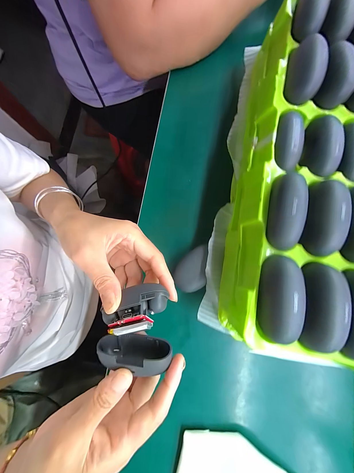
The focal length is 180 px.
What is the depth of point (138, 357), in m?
0.15
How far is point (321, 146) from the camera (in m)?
0.16
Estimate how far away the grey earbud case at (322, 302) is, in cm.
13.6
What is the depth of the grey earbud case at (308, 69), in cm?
17.2
